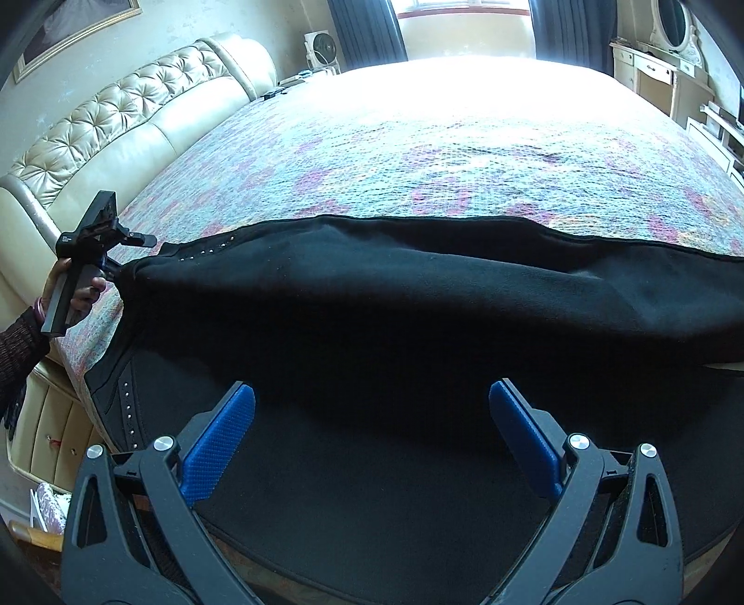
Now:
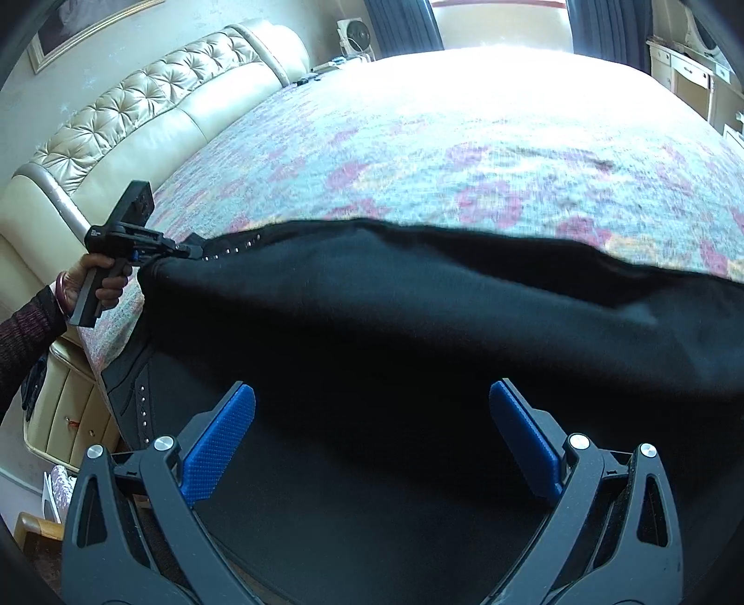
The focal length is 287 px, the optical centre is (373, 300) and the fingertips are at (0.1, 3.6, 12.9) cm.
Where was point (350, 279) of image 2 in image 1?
[320, 265]
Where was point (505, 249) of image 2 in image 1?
[454, 231]
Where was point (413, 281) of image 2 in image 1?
[370, 259]
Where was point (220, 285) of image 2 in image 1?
[201, 280]
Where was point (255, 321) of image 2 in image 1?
[234, 307]
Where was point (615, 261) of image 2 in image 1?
[559, 235]
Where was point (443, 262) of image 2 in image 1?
[399, 245]
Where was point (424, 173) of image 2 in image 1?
[382, 175]
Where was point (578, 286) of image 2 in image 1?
[527, 256]
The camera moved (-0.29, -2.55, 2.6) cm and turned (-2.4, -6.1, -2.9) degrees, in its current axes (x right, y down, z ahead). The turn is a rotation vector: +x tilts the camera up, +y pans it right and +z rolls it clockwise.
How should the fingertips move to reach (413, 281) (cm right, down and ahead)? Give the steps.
Same point in image 1: (370, 259)
Lens distortion: small
Corrected for the turn = (370, 259) rotated by (2.4, 6.1, 2.9) degrees = (403, 247)
Disparity in y = 247 - 281 = -34 px
Pixels from centre = 247 - 300 = -53 px
Depth = (focal length * move down - pixels from centre * move ahead) / disparity = (287 * (-2.55) - (-53) * 2.6) / (-34) = (-731.85 - (-137.8)) / (-34) = -594.05 / (-34) = 17.5 cm
Right of the camera = (x - centre x) * depth / focal length = (413 - 373) * 17.5 / 287 = 2.4 cm
Down from the camera = (y - centre y) * depth / focal length = (281 - 300) * 17.5 / 287 = -1.2 cm
From the fingertips = (right, down, depth) - fingertips = (2.4, -1.2, 17.5) - (0.1, 3.6, 12.9) = (2.3, -4.8, 4.6) cm
Is that point where the fingertips would close? no
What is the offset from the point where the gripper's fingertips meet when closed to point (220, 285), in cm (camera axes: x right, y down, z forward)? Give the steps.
Same point in image 1: (201, 280)
Lens distortion: too large to triangulate
Depth ≈ 22.0 cm
Right of the camera ≈ -13.1 cm
Down from the camera ≈ -1.3 cm
From the fingertips = (right, down, depth) - fingertips = (-13.1, -1.3, 22.0) - (0.1, 3.6, 12.9) = (-13.2, -4.9, 9.1) cm
Is that point where the fingertips would close? no
